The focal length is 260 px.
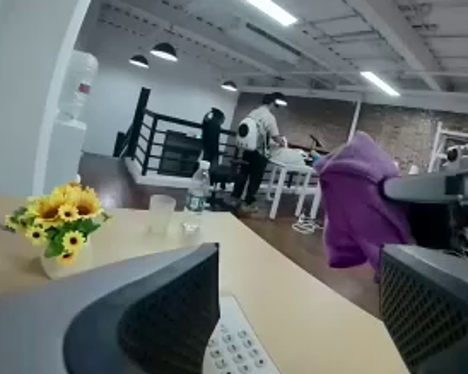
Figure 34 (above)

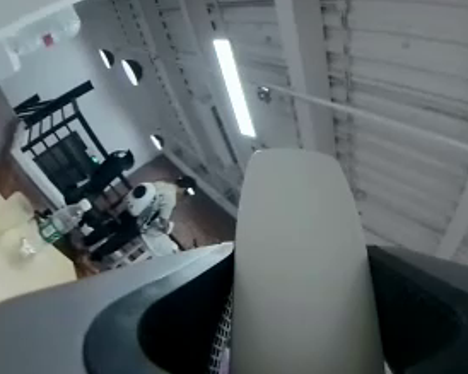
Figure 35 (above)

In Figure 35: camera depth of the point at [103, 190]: 2.8 meters.
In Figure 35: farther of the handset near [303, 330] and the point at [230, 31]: The point at [230, 31].
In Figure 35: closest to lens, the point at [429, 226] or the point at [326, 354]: The point at [326, 354].
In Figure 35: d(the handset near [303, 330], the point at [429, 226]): 3.2 meters.
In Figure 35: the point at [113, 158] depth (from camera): 2.9 meters.
